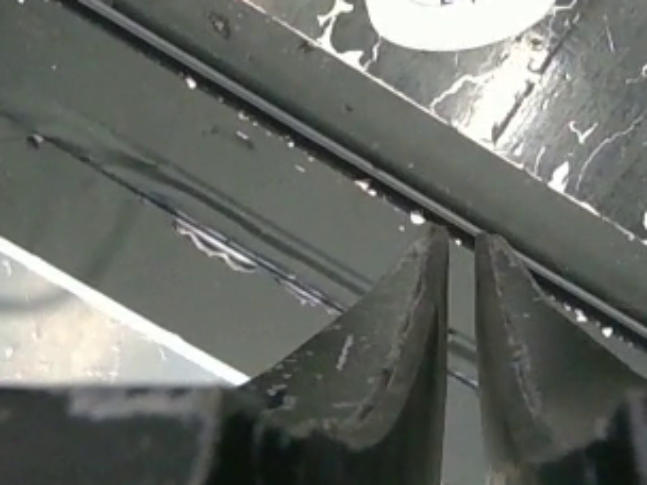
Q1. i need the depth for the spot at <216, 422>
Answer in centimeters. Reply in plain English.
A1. From the viewpoint of this photo, the spot at <216, 422> is 3.7 centimeters away.

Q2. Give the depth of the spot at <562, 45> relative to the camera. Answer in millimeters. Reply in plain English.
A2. From where the picture was taken, the spot at <562, 45> is about 317 millimeters away.

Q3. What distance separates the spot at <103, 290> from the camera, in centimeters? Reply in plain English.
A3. The estimated depth of the spot at <103, 290> from the camera is 42.3 centimeters.

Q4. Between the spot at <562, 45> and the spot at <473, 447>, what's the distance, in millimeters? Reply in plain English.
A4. Between the spot at <562, 45> and the spot at <473, 447>, the distance is 200 millimeters.

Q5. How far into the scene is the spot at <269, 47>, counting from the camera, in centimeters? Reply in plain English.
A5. The distance from the camera to the spot at <269, 47> is 35.9 centimeters.

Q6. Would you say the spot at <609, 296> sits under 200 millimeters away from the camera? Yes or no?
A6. No

